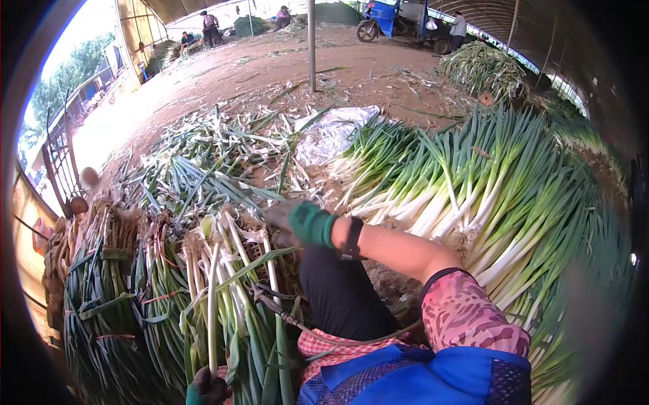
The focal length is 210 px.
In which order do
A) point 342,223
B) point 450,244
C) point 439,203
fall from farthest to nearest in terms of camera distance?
point 439,203
point 450,244
point 342,223

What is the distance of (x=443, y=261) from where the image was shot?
0.981ft

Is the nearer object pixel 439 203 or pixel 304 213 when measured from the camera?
pixel 304 213

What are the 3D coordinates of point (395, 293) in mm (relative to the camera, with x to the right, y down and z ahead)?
(271, 350, 764)

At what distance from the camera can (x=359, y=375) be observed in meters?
0.240

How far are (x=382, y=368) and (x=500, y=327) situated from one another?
0.615 ft

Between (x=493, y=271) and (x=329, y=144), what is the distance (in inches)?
45.64

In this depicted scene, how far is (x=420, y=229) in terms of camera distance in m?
0.664

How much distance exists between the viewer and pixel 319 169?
1173 mm

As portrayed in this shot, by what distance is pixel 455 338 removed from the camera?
15.3 centimetres

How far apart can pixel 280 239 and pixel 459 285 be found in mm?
351

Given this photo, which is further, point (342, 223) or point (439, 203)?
point (439, 203)

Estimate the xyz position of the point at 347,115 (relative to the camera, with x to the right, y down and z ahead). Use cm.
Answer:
(15.0, -72.0, 151.0)

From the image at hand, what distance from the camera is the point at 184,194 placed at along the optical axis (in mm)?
1009

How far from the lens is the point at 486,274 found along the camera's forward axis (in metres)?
0.496

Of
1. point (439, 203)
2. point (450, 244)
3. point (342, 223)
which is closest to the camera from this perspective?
point (342, 223)

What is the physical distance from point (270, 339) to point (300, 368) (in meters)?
0.127

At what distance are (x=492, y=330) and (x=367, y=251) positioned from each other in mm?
261

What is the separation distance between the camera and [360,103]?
63.50 inches

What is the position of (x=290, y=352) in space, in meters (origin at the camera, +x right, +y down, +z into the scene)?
(-0.102, 0.385, 0.449)

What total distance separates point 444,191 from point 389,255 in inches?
20.56

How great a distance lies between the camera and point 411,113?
158.5cm
